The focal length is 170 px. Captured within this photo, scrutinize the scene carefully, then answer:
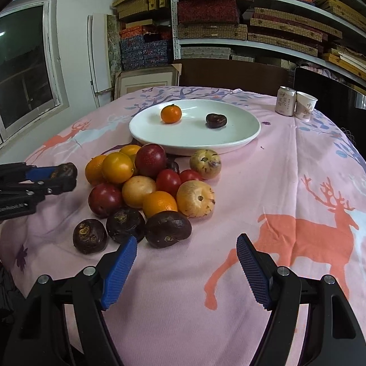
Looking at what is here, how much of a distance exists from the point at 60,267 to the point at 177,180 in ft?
0.53

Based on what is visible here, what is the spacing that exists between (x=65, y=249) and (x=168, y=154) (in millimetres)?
203

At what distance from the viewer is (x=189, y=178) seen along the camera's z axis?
20.2 cm

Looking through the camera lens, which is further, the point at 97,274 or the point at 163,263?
the point at 163,263

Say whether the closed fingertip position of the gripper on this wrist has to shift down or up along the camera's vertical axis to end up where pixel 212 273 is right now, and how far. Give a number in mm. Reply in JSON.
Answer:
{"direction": "down", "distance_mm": 34}

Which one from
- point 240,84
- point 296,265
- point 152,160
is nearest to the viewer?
point 296,265

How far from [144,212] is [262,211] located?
0.426 feet

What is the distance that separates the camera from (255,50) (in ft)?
3.10

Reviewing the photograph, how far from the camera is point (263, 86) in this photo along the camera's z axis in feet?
3.35

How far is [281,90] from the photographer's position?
1.376 feet

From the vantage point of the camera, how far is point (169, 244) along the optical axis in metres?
0.15

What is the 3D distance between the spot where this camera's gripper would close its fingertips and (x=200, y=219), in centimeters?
5.6

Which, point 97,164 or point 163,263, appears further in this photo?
point 97,164

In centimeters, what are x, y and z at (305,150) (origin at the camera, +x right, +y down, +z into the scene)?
(24.6, -6.9, 28.2)

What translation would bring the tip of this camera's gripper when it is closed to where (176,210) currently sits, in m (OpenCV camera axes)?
(-0.010, -0.016, 0.042)

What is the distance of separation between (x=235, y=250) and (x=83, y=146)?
361 mm

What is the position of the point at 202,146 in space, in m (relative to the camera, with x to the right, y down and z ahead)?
(0.026, -0.049, 0.229)

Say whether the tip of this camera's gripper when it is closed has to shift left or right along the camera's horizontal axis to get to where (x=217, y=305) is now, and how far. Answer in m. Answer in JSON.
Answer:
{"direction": "right", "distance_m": 0.021}

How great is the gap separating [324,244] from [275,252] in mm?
68

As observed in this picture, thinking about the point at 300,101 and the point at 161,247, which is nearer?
the point at 161,247

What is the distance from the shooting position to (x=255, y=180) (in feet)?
0.74

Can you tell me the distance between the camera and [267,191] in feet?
0.68

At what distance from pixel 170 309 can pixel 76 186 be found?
22.4 cm

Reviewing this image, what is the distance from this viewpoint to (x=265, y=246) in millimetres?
148

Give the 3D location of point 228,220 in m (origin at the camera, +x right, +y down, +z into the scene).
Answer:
(0.048, 0.040, 0.178)

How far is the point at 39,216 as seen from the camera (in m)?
0.18

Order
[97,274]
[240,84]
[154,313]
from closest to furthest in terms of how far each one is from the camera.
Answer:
1. [97,274]
2. [154,313]
3. [240,84]
